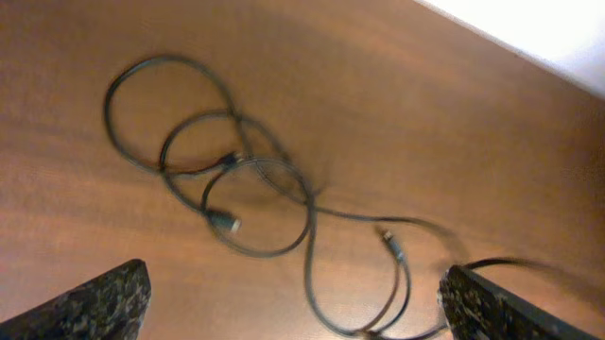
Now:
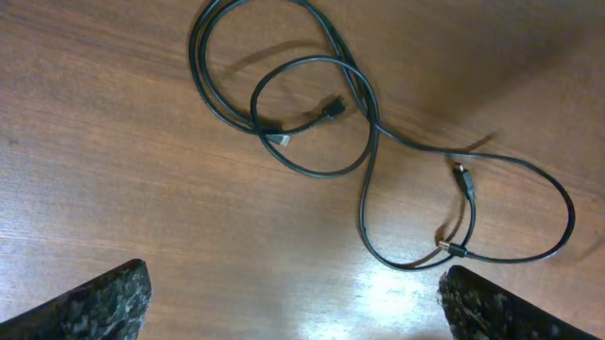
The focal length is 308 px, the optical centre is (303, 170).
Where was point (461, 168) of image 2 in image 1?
[388, 235]
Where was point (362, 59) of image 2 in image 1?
[294, 156]
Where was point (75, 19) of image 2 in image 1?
[56, 144]
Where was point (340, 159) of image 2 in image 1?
[285, 238]
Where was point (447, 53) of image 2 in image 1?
[361, 146]
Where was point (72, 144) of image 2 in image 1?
[40, 248]
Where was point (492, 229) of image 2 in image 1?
[427, 288]
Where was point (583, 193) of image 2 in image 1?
[491, 246]
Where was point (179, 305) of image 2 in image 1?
out of view
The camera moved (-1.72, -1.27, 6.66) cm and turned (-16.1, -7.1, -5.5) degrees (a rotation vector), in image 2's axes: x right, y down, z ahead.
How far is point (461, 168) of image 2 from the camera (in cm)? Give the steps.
Same point in image 1: (388, 235)
Lens distortion: small
Without the rotation = (388, 235) rotated by (16.1, 7.1, 5.5) degrees = (426, 158)
Parallax in x = 426 - 461 = -35 px
Pixels from centre = 426 - 303 = 123 px
Depth = (focal length * move right - pixels from centre * move ahead) / parallax = (308 * (-1.72) - 123 * 6.66) / (-35) = (-529.76 - 819.18) / (-35) = -1348.94 / (-35) = 38.5 cm
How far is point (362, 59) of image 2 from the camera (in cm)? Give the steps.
Same point in image 1: (294, 156)
Lens distortion: small
Without the rotation = (294, 156) rotated by (16.1, 7.1, 5.5) degrees = (339, 67)
Parallax in x = 339 - 362 = -23 px
Pixels from centre = 339 - 303 = 36 px
Depth = (focal length * move right - pixels from centre * move ahead) / parallax = (308 * (-1.72) - 36 * 6.66) / (-23) = (-529.76 - 239.76) / (-23) = -769.52 / (-23) = 33.5 cm
